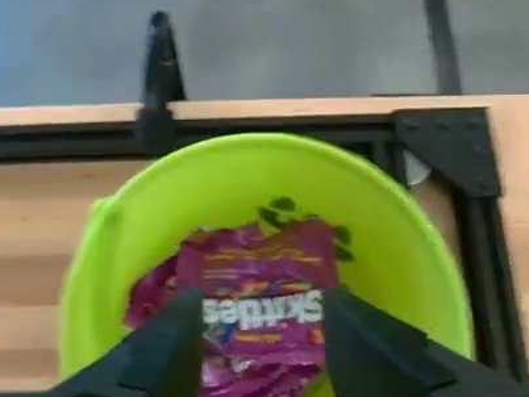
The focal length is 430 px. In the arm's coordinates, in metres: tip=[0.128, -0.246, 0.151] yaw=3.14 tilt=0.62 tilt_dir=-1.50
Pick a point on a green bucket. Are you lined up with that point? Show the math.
Green bucket: pixel (270, 178)
Going straight down, the gripper lands at: (260, 321)
Gap right in the picture: about 0.005 m
Gap up in the picture: about 0.063 m
Picture right, in the arm's axes = (cos(yaw), sin(yaw)) = (cos(3.14), sin(3.14)) = (-1.000, 0.002)
Picture up, in the arm's axes = (-sin(yaw), cos(yaw)) = (-0.002, -1.000)
Move = gap right * picture right + gap up * picture up = 0.005 * (-1.000, 0.002) + 0.063 * (-0.002, -1.000) = (-0.005, -0.063) m
Goal = tip + move = (0.128, -0.246) + (-0.005, -0.063) = (0.123, -0.309) m
Distance to move = sqrt((-0.005)^2 + (-0.063)^2) = 0.063 m
Lined up (within 0.02 m)? 0.063 >= 0.02, so no
